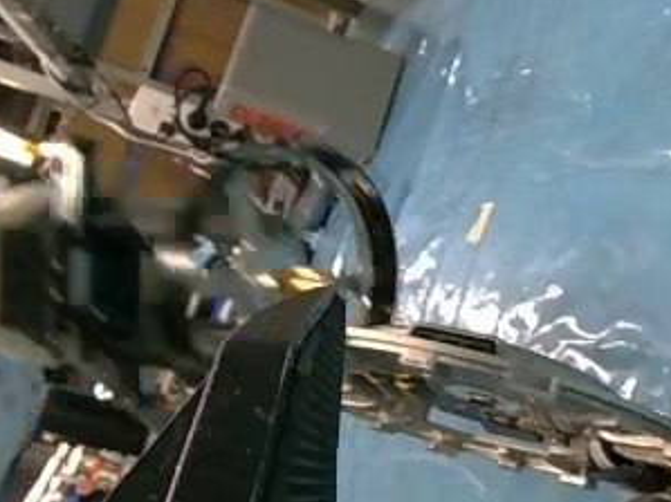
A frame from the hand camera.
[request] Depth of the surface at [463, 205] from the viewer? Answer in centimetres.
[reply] 53.0 cm
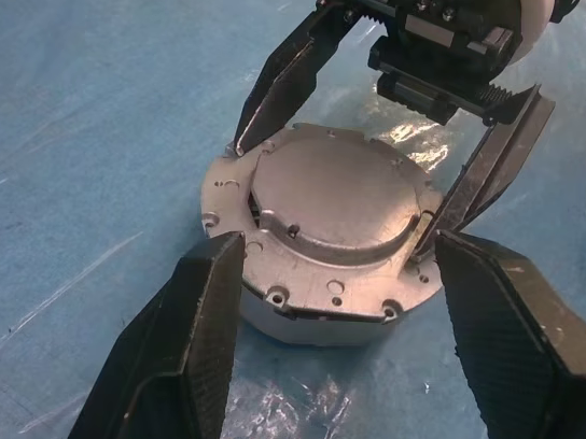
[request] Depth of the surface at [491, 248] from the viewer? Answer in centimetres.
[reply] 8.3 cm
